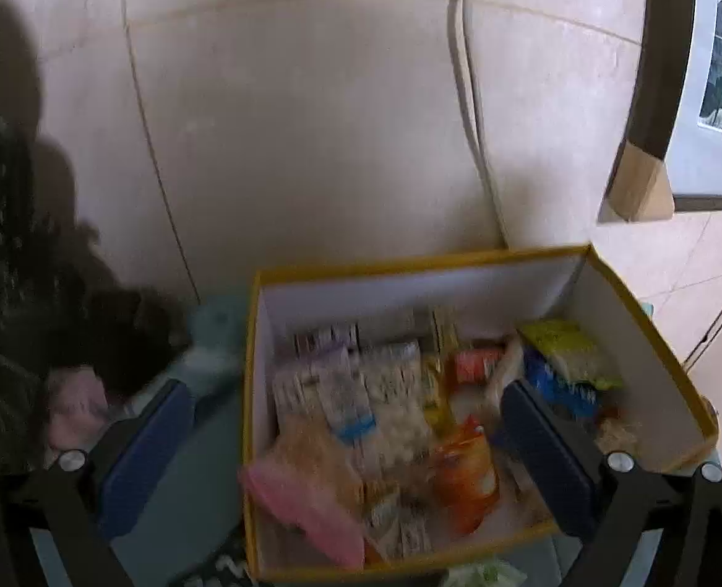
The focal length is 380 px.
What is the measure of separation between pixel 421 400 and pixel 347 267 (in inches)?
4.87

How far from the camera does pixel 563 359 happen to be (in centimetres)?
30.5

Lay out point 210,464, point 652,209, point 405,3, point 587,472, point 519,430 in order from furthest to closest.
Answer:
point 652,209 → point 210,464 → point 405,3 → point 519,430 → point 587,472

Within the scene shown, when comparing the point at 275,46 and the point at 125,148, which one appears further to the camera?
the point at 125,148

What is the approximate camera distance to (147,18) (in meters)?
0.189

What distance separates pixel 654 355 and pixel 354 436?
0.255m

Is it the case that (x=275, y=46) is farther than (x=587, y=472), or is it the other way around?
(x=275, y=46)

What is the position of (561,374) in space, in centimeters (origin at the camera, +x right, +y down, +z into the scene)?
(17.5, 7.2, 29.4)

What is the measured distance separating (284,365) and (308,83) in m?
0.229

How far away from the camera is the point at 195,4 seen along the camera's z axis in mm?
192

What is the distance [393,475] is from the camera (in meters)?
0.247

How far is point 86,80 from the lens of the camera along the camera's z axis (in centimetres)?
20.5

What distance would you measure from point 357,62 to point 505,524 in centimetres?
37.8

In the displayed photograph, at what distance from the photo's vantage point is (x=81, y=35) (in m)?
0.179

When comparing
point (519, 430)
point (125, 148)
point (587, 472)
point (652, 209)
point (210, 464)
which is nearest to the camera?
point (587, 472)

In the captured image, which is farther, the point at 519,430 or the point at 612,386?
the point at 612,386

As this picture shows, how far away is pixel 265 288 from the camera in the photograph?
1.006 ft

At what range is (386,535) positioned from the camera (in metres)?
0.237

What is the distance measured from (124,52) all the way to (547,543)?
51.0 centimetres

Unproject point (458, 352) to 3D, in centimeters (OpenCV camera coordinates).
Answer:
(9.2, 5.6, 34.8)

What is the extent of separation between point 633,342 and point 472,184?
0.696 ft

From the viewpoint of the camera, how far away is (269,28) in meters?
0.218

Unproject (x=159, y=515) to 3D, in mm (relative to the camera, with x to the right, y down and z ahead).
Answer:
(-164, 188, 245)
